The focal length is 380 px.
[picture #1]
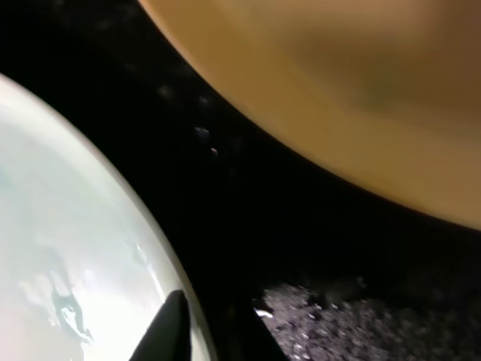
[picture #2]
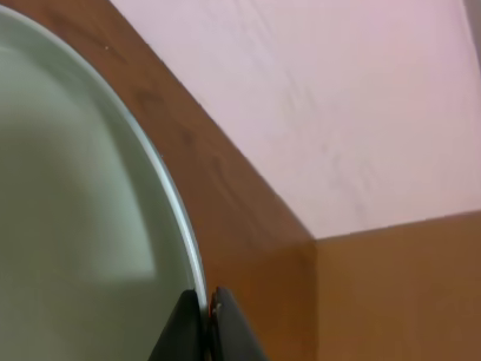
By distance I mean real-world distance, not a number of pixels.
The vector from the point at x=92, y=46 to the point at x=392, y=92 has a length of 42.5 cm.
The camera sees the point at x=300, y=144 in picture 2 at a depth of 68.2 cm.
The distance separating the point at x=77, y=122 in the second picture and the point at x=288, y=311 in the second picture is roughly 66.5 cm.
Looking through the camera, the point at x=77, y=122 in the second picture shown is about 9.7 cm away.
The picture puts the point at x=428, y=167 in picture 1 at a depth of 6.9 cm.
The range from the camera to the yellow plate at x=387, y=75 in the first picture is 7.9 cm.
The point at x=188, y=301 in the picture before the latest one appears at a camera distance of 9.4 cm.
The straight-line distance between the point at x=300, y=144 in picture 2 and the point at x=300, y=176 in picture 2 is 9.2 cm.
